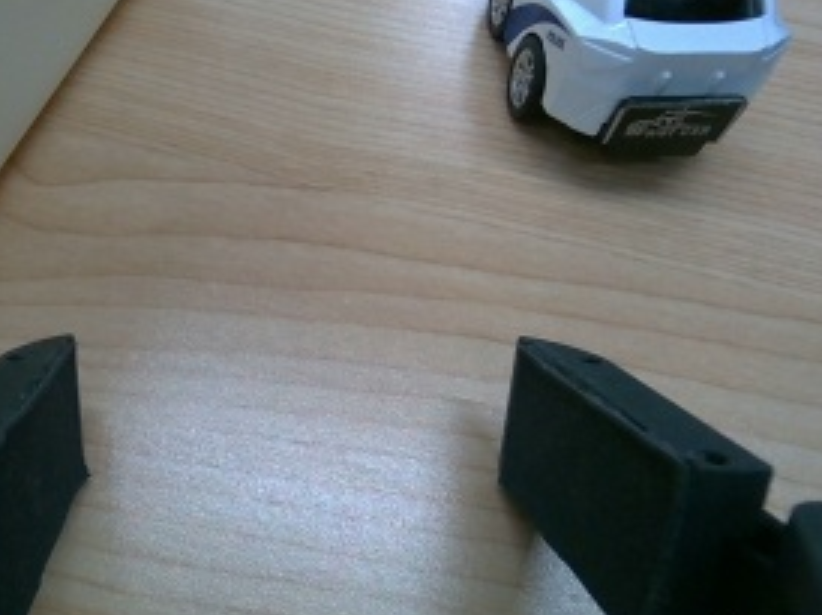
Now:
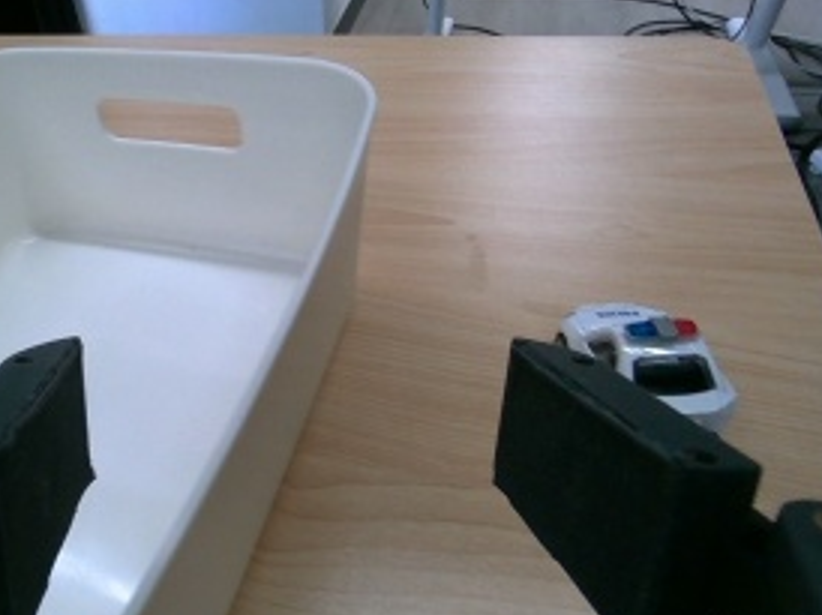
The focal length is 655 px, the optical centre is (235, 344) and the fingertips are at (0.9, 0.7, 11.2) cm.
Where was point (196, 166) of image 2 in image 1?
out of view
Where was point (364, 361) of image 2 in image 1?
[188, 3]
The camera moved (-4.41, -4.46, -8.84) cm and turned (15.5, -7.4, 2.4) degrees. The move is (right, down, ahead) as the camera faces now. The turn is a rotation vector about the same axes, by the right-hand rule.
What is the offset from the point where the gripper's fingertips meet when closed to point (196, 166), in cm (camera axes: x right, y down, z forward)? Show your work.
Same point in image 1: out of view, so can't triangulate
Estimated depth ≈ 29.6 cm
Right of the camera = (x − centre x) × depth ÷ focal length = (196 − 235) × 29.6 ÷ 655 = -1.8 cm
Down from the camera = (y − centre y) × depth ÷ focal length = (166 − 344) × 29.6 ÷ 655 = -8.0 cm
Offset = (right, down, depth) − fingertips = (-1.8, -8.0, 29.6) − (0.9, 0.7, 11.2) = (-2.7, -8.7, 18.4) cm
Between the fingers? no
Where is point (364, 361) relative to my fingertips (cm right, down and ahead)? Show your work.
Same point in image 1: (188, 3)
Lens distortion: small
With the camera's turn undone = (188, 3) rotated by (-15.5, 7.4, -2.4) degrees = (264, 206)
Parallax in y = 206 − 361 = -155 px
Pixels from centre = 206 − 344 = -138 px
Depth = (focal length × move down − pixels from centre × move ahead) ÷ parallax = (655 × (-4.46) − (-138) × (-8.84)) ÷ (-155) = (-2921.3 − 1219.92) ÷ (-155) = -4141.22 ÷ (-155) = 26.7 cm
Right of the camera = (x − centre x) × depth ÷ focal length = (364 − 235) × 26.7 ÷ 655 = 5.3 cm
Down from the camera = (y − centre y) × depth ÷ focal length = (361 − 344) × 26.7 ÷ 655 = 0.7 cm
Offset = (right, down, depth) − fingertips = (5.3, 0.7, 26.7) − (0.9, 0.7, 11.2) = (4.4, 0.0, 15.5) cm
Between the fingers? no
